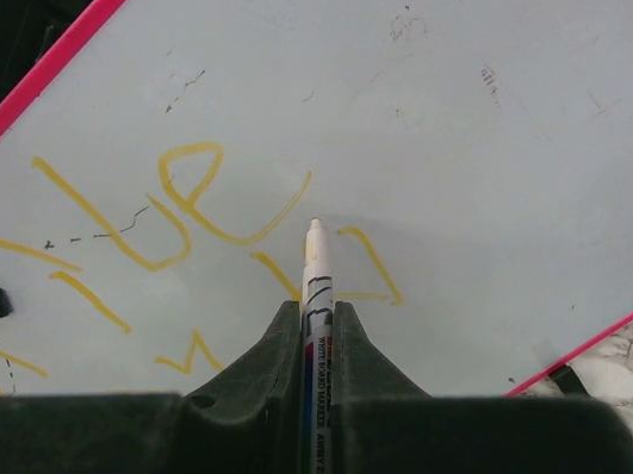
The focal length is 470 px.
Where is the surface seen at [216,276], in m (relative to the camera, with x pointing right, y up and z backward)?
(-0.043, -0.017, -0.203)

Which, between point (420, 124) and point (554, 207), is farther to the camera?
point (554, 207)

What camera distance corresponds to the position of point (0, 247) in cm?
17.9

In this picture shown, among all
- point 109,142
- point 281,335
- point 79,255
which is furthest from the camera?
point 79,255

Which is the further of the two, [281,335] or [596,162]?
[596,162]

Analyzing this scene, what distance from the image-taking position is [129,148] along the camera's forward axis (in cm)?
16.9

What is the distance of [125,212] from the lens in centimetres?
18.1

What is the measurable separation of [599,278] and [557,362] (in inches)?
2.62

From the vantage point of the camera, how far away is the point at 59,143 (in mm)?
164

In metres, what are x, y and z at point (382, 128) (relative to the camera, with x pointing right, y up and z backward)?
(0.025, 0.042, -0.180)

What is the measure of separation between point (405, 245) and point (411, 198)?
0.02m

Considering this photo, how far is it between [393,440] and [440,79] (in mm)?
164

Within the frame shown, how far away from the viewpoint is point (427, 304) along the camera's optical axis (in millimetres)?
234

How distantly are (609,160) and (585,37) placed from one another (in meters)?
0.06

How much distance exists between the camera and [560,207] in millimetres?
215

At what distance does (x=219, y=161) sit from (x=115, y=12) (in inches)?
2.22

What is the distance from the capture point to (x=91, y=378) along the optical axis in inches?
8.60

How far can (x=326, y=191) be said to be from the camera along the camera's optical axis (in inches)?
7.48

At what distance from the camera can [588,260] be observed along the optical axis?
9.36 inches

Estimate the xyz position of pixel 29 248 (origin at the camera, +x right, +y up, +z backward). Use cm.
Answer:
(-10.8, -0.4, -18.1)

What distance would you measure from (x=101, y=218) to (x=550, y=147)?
18.5 cm

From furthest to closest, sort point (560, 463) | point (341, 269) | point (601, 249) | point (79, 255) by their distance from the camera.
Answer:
point (601, 249)
point (341, 269)
point (79, 255)
point (560, 463)

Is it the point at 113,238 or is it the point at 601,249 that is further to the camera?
the point at 601,249
